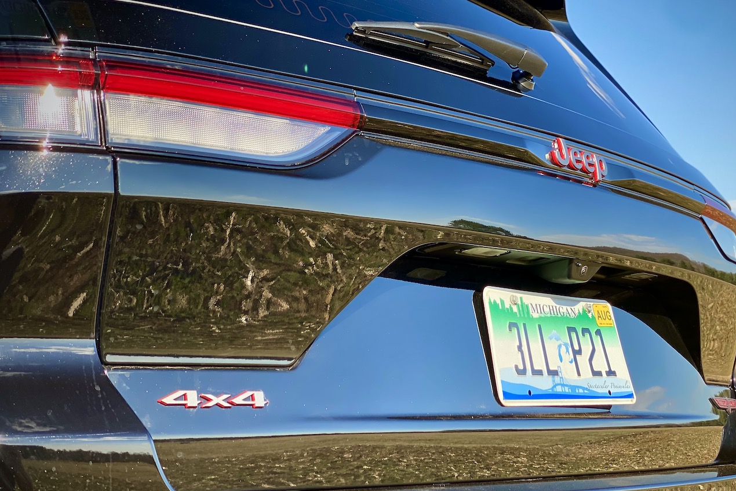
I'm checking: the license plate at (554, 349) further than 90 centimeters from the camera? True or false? True.
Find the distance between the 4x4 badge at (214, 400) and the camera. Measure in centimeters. 113.9
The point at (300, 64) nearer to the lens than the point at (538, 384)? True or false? True.
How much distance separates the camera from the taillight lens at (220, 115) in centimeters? 115.6
